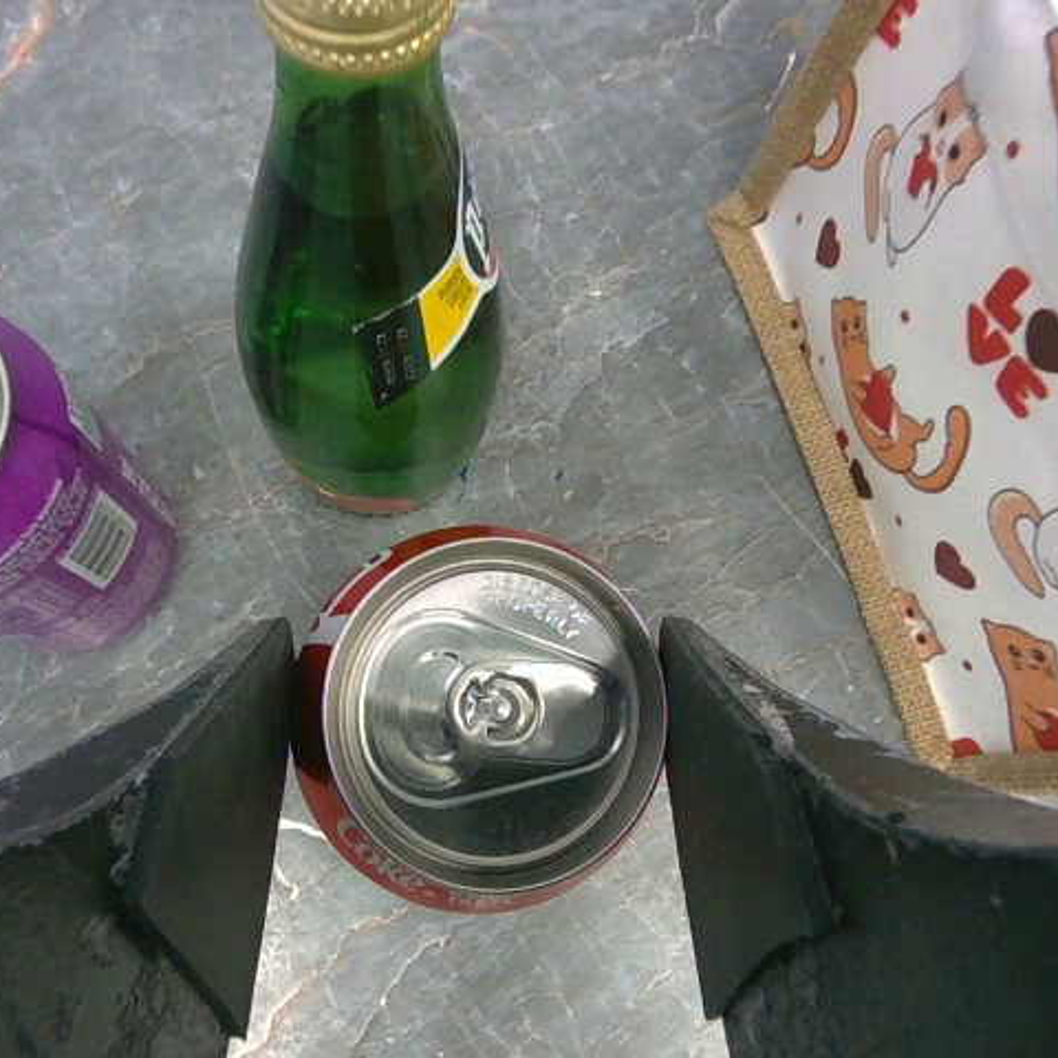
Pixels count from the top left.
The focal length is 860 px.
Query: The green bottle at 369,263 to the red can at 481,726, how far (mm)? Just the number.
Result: 85
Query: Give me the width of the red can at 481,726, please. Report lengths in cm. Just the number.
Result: 5.7
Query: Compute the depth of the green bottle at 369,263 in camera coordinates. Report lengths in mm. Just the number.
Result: 156
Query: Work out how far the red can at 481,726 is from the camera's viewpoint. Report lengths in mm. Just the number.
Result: 128
